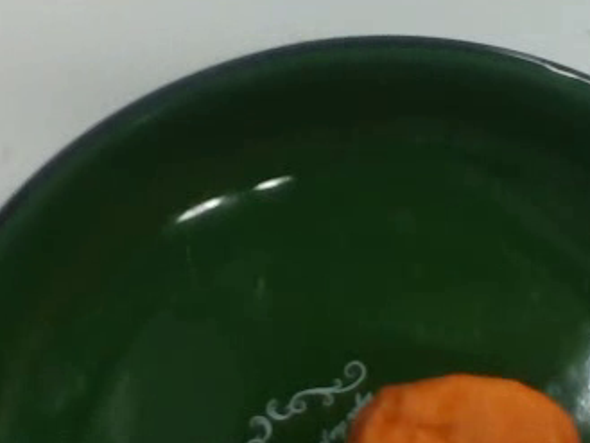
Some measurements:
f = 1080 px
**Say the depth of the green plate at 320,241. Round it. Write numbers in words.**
twenty-eight centimetres

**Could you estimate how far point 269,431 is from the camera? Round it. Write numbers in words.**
twenty-six centimetres

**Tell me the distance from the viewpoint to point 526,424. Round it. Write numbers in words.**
twenty-two centimetres

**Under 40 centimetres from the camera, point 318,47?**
yep

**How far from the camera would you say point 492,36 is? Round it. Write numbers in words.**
thirty-one centimetres

